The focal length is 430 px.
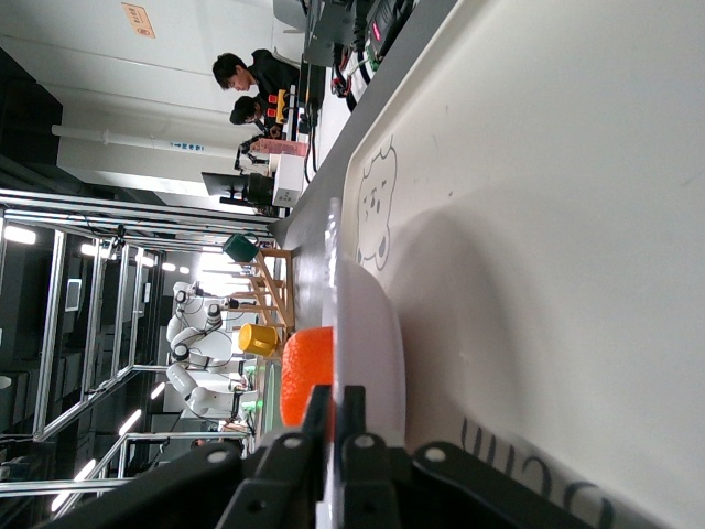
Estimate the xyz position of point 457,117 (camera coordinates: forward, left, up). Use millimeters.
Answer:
(204, -49, 71)

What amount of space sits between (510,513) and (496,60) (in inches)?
6.38

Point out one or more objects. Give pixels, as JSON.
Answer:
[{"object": "orange", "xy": [308, 376]}]

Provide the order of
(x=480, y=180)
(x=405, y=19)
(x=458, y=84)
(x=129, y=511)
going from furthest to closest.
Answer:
(x=405, y=19), (x=458, y=84), (x=480, y=180), (x=129, y=511)

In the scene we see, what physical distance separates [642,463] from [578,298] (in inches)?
1.63

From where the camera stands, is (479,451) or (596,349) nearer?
(596,349)

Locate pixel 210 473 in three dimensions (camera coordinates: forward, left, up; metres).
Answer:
(0.106, 0.036, -0.052)

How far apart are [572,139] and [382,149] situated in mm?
219

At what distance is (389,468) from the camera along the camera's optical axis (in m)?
0.11

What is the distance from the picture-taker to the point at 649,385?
0.303 feet

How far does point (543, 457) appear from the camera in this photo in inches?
4.81

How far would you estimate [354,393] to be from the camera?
15.2cm

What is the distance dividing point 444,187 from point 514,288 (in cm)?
8.0

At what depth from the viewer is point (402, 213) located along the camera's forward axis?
0.27 m

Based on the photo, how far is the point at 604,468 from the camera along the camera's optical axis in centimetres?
10.1

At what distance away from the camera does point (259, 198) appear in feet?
4.19

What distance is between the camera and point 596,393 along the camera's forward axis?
0.11m

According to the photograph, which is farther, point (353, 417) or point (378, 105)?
point (378, 105)
